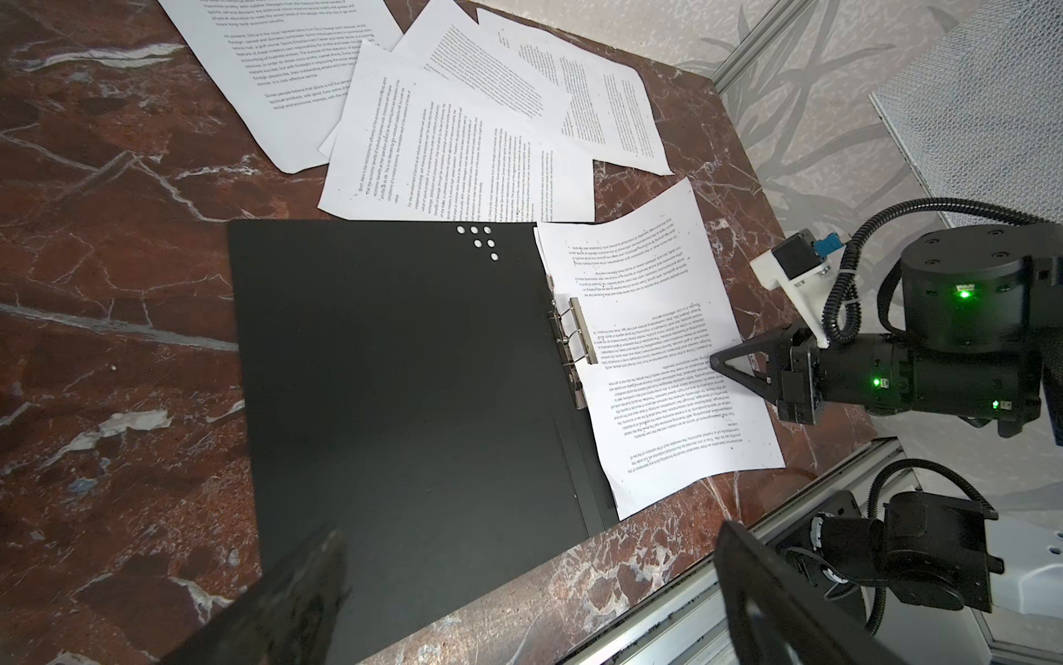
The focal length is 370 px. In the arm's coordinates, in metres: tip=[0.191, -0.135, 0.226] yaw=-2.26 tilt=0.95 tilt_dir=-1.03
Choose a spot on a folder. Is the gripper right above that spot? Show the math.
Folder: at (422, 439)
Spot straight below the gripper: (399, 519)
Offset right in the image ≈ 0.011 m
Offset up in the image ≈ 0.054 m
Image right, in the arm's axes = (cos(yaw), sin(yaw)) = (cos(-2.26), sin(-2.26)) = (-0.636, -0.772)
Image up, in the arm's axes = (-sin(yaw), cos(yaw)) = (0.772, -0.636)
Move = offset right · image right + offset up · image up = 0.011 · (-0.636, -0.772) + 0.054 · (0.772, -0.636) = (0.035, -0.043) m
New position = tip + move = (0.191, -0.135) + (0.035, -0.043) = (0.226, -0.178) m
Length of the move = √(0.035² + (-0.043)²) = 0.055 m
Lined up (within 0.02 m)? 0.055 ≥ 0.02, so no
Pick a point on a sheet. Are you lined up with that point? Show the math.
Sheet: at (433, 155)
Spot straight below the gripper: (399, 519)
Offset right in the image ≈ -0.008 m (as if seen from straight overhead; perspective puts the point's pixel right of the landing spot)
Offset up in the image ≈ 0.327 m
Image right, in the arm's axes = (cos(yaw), sin(yaw)) = (cos(-2.26), sin(-2.26)) = (-0.636, -0.772)
Image up, in the arm's axes = (-sin(yaw), cos(yaw)) = (0.772, -0.636)
Move = offset right · image right + offset up · image up = -0.008 · (-0.636, -0.772) + 0.327 · (0.772, -0.636) = (0.258, -0.202) m
New position = tip + move = (0.191, -0.135) + (0.258, -0.202) = (0.449, -0.337) m
Length of the move = √(0.258² + (-0.202)²) = 0.328 m
Lined up (within 0.02 m)? 0.328 ≥ 0.02, so no
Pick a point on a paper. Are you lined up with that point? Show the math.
Paper: at (681, 425)
Spot straight below the gripper: (399, 519)
Offset right in the image ≈ 0.295 m
Offset up in the image ≈ 0.084 m
Image right, in the arm's axes = (cos(yaw), sin(yaw)) = (cos(-2.26), sin(-2.26)) = (-0.636, -0.772)
Image up, in the arm's axes = (-sin(yaw), cos(yaw)) = (0.772, -0.636)
Move = offset right · image right + offset up · image up = 0.295 · (-0.636, -0.772) + 0.084 · (0.772, -0.636) = (-0.123, -0.281) m
New position = tip + move = (0.191, -0.135) + (-0.123, -0.281) = (0.068, -0.416) m
Length of the move = √((-0.123)² + (-0.281)²) = 0.307 m
Lined up (within 0.02 m)? 0.307 ≥ 0.02, so no
